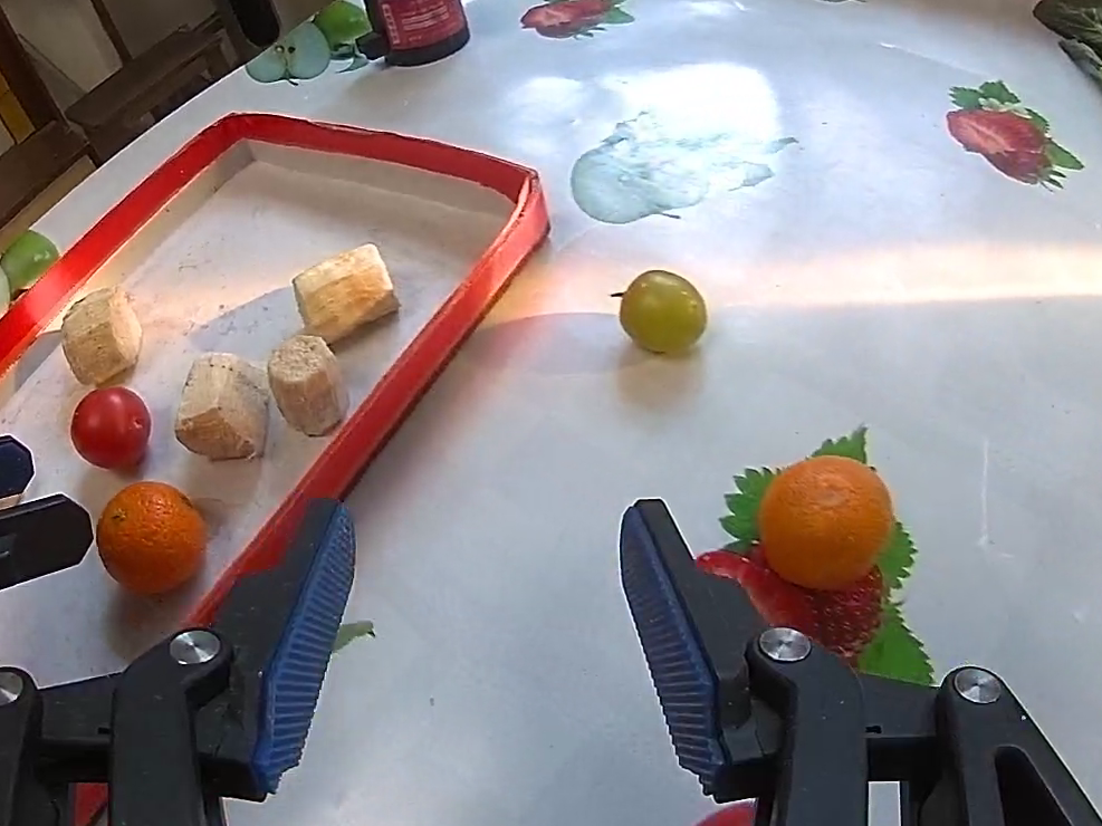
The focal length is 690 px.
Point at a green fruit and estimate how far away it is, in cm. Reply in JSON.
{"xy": [660, 307], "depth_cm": 20.9}
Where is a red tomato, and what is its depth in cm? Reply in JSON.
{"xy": [114, 423], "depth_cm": 22.1}
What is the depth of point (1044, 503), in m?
0.151
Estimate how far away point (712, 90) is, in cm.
31.3
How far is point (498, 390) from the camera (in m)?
0.227
